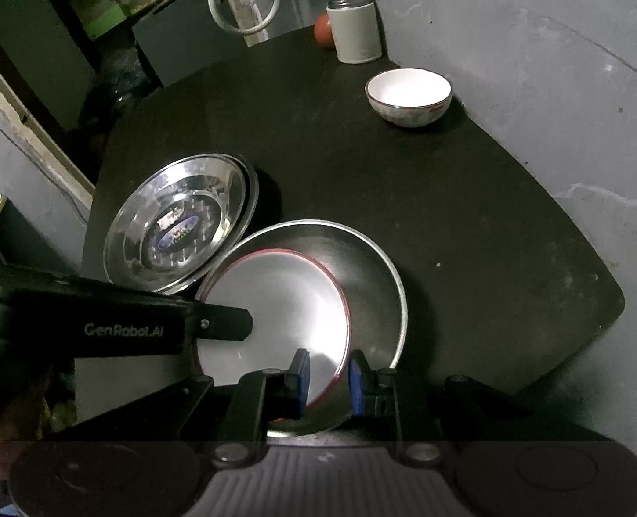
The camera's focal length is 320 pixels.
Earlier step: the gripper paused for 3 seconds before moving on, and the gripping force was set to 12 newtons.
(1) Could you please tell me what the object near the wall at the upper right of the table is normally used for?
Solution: It is a bowl, normally used for holding or serving food.
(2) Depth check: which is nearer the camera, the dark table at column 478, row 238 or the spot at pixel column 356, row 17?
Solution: the dark table at column 478, row 238
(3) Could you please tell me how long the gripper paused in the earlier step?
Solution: The gripper paused for 3 seconds.
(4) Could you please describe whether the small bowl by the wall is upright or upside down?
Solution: The small bowl by the wall is standing upright.
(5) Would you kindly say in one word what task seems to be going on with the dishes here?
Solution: Stacking
